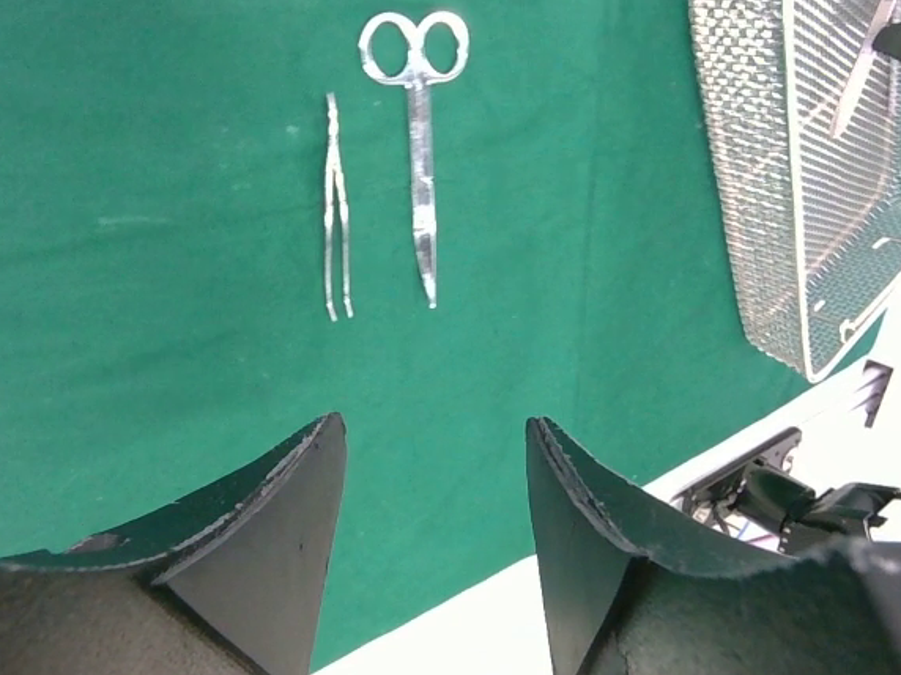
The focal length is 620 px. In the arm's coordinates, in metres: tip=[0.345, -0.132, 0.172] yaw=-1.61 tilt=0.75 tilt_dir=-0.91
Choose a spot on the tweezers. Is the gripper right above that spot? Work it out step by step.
Tweezers: pixel (333, 161)
Going straight down, the gripper lands at: (243, 272)
Offset right in the image: about 0.044 m
Offset up in the image: about 0.043 m
Image right, in the arm's axes = (cos(yaw), sin(yaw)) = (cos(-1.61), sin(-1.61)) = (-0.039, -0.999)
Image up, in the arm's axes = (-sin(yaw), cos(yaw)) = (0.999, -0.039)
Move = offset right * image right + offset up * image up = 0.044 * (-0.039, -0.999) + 0.043 * (0.999, -0.039) = (0.041, -0.046) m
Goal = tip + move = (0.345, -0.132) + (0.041, -0.046) = (0.386, -0.178) m
Length of the move = sqrt(0.041^2 + (-0.046)^2) = 0.062 m
Lined up (within 0.02 m)? 0.062 >= 0.02, so no
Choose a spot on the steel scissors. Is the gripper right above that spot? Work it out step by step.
Steel scissors: pixel (418, 77)
Going straight down, the gripper lands at: (243, 272)
Offset right in the image: about 0.088 m
Offset up in the image: about 0.077 m
Image right, in the arm's axes = (cos(yaw), sin(yaw)) = (cos(-1.61), sin(-1.61)) = (-0.039, -0.999)
Image up, in the arm's axes = (-sin(yaw), cos(yaw)) = (0.999, -0.039)
Move = offset right * image right + offset up * image up = 0.088 * (-0.039, -0.999) + 0.077 * (0.999, -0.039) = (0.073, -0.091) m
Goal = tip + move = (0.345, -0.132) + (0.073, -0.091) = (0.418, -0.223) m
Length of the move = sqrt(0.073^2 + (-0.091)^2) = 0.117 m
Lined up (within 0.02 m)? 0.117 >= 0.02, so no
